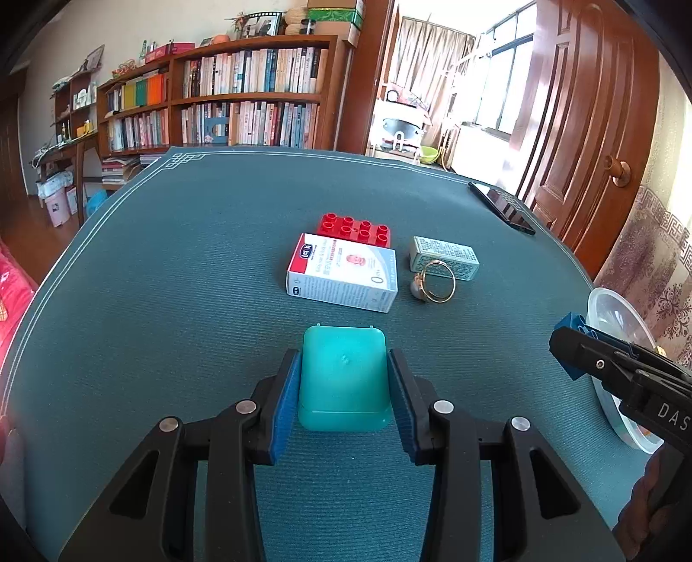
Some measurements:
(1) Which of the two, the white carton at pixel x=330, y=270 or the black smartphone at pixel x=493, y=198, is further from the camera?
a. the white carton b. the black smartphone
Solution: b
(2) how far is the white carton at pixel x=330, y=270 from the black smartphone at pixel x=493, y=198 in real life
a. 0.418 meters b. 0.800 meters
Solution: a
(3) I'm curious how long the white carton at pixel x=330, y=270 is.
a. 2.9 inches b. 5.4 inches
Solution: a
